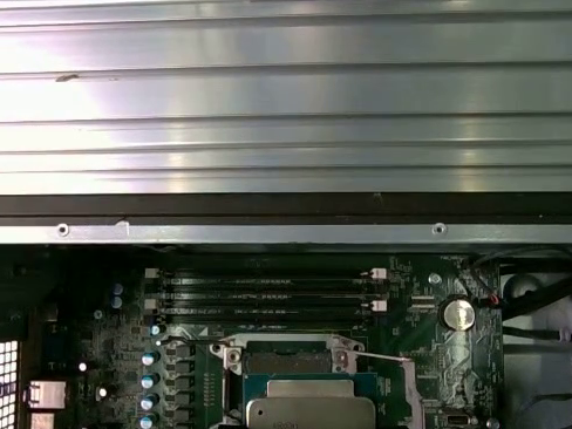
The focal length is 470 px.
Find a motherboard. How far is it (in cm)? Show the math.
Position in the image: (165, 346)
Endpoints: (31, 388), (501, 361)
Size in pixels = √((501 - 31)² + (388 - 361)²) = 471 px
Physical size ≈ 30.2 cm
Distance from the camera = focal length × physical size / size in pixels = 470 × 30.2 / 471 = 30.1 cm
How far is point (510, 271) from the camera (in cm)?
32.5
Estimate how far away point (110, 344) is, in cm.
31.5
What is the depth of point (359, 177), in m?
0.346
